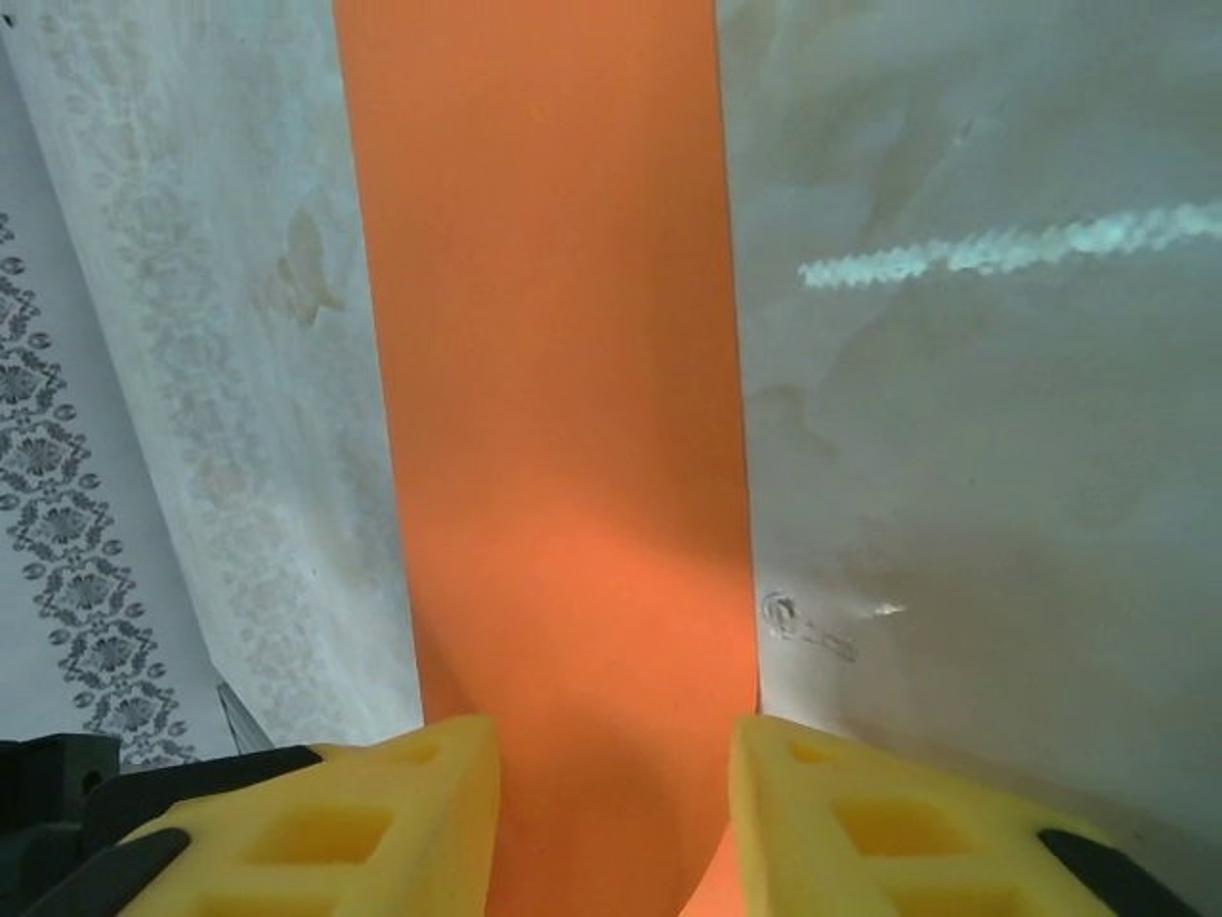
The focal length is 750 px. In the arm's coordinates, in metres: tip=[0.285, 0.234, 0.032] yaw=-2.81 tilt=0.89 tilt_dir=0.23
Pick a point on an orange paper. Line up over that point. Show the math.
Orange paper: pixel (541, 170)
Going straight down, the gripper lands at: (736, 679)
Gap right in the picture ≈ -0.039 m
Gap up in the picture ≈ 0.067 m
Picture right, in the arm's axes = (cos(yaw), sin(yaw)) = (cos(-2.81), sin(-2.81)) = (-0.946, -0.326)
Picture up, in the arm's axes = (-sin(yaw), cos(yaw)) = (0.326, -0.946)
Move = gap right × picture right + gap up × picture up = -0.039 × (-0.946, -0.326) + 0.067 × (0.326, -0.946) = (0.059, -0.051) m
New position = tip + move = (0.285, 0.234) + (0.059, -0.051) = (0.344, 0.183) m
Distance to move = √(0.059² + (-0.051)²) = 0.078 m
Lined up to begin with (within 0.02 m)? 0.078 ≥ 0.02, so no
